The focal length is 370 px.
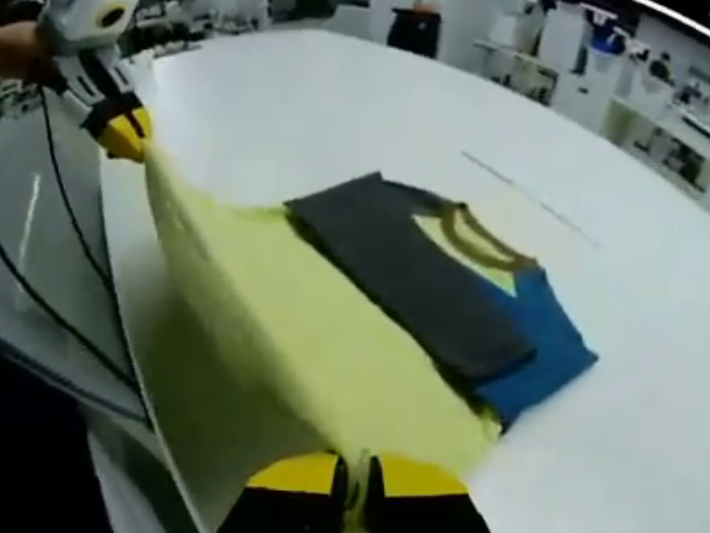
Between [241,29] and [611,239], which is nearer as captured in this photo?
[611,239]

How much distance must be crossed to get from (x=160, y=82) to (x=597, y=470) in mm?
1270

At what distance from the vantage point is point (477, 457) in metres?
0.242

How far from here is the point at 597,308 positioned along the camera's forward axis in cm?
37.0

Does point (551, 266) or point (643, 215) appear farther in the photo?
point (643, 215)

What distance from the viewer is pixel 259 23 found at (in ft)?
15.954

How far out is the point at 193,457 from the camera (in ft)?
0.743

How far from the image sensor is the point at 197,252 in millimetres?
204

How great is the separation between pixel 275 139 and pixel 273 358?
0.542 m

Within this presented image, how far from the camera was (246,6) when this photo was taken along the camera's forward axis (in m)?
4.603

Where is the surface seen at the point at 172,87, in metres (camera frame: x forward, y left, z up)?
(0.859, 0.495, 0.496)

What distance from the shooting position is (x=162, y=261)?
0.370 meters

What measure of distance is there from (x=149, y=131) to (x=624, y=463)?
1.659 ft

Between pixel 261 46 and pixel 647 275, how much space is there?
1504 millimetres

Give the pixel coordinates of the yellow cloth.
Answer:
(293, 339)

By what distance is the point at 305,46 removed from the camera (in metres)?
1.318

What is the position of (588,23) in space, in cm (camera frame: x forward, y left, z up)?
(174.1, -154.3, 162.1)

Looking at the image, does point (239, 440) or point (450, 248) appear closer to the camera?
point (239, 440)
